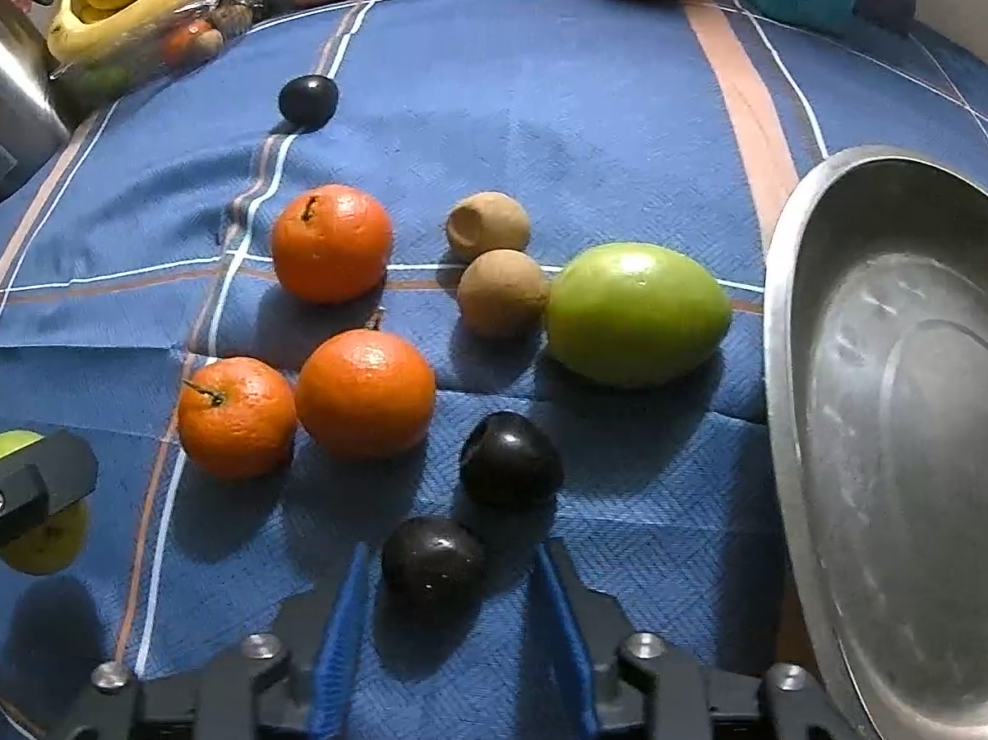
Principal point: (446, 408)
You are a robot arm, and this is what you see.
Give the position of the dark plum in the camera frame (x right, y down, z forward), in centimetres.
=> [-0.3, 3.3, 11.7]
